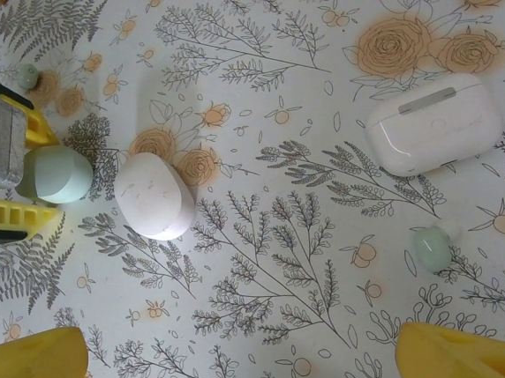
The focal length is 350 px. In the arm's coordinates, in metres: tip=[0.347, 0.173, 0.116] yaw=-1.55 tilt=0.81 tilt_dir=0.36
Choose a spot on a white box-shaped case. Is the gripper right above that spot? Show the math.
White box-shaped case: pixel (434, 123)
Where the gripper would land: (302, 332)
Offset right in the image ≈ 0.076 m
Offset up in the image ≈ 0.096 m
Image right, in the arm's axes = (cos(yaw), sin(yaw)) = (cos(-1.55), sin(-1.55)) = (0.021, -1.000)
Image up, in the arm's axes = (-sin(yaw), cos(yaw)) = (1.000, 0.021)
Move = offset right × image right + offset up × image up = 0.076 × (0.021, -1.000) + 0.096 × (1.000, 0.021) = (0.098, -0.074) m
Goal = tip + move = (0.347, 0.173) + (0.098, -0.074) = (0.445, 0.099) m
Length of the move = √(0.098² + (-0.074)²) = 0.123 m
Lined up (within 0.02 m)? 0.123 ≥ 0.02, so no
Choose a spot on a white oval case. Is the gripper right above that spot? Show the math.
White oval case: pixel (157, 196)
Where the gripper would land: (302, 332)
Offset right in the image ≈ -0.076 m
Offset up in the image ≈ 0.078 m
Image right, in the arm's axes = (cos(yaw), sin(yaw)) = (cos(-1.55), sin(-1.55)) = (0.021, -1.000)
Image up, in the arm's axes = (-sin(yaw), cos(yaw)) = (1.000, 0.021)
Move = offset right × image right + offset up × image up = -0.076 × (0.021, -1.000) + 0.078 × (1.000, 0.021) = (0.076, 0.078) m
Goal = tip + move = (0.347, 0.173) + (0.076, 0.078) = (0.423, 0.251) m
Length of the move = √(0.076² + 0.078²) = 0.109 m
Lined up (within 0.02 m)? 0.109 ≥ 0.02, so no
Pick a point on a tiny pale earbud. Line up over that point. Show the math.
Tiny pale earbud: pixel (431, 249)
Where the gripper would land: (302, 332)
Offset right in the image ≈ 0.068 m
Offset up in the image ≈ 0.038 m
Image right, in the arm's axes = (cos(yaw), sin(yaw)) = (cos(-1.55), sin(-1.55)) = (0.021, -1.000)
Image up, in the arm's axes = (-sin(yaw), cos(yaw)) = (1.000, 0.021)
Move = offset right × image right + offset up × image up = 0.068 × (0.021, -1.000) + 0.038 × (1.000, 0.021) = (0.039, -0.067) m
Goal = tip + move = (0.347, 0.173) + (0.039, -0.067) = (0.386, 0.106) m
Length of the move = √(0.039² + (-0.067)²) = 0.078 m
Lined up already (within 0.02 m)? 0.078 ≥ 0.02, so no
